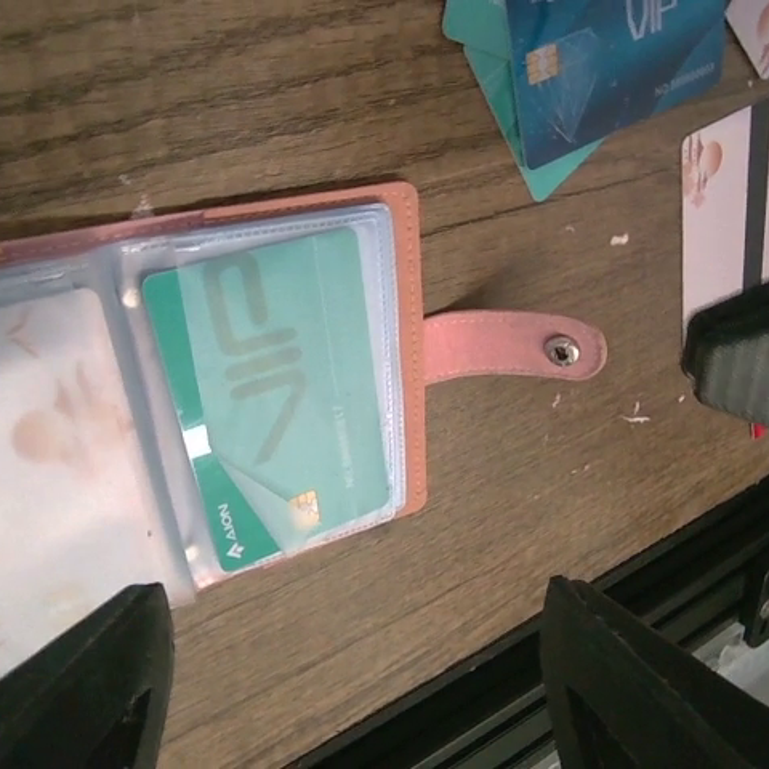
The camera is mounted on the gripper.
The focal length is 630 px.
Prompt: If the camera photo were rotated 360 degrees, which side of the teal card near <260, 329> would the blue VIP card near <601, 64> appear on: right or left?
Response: right

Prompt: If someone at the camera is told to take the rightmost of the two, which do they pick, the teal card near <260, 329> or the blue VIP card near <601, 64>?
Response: the blue VIP card

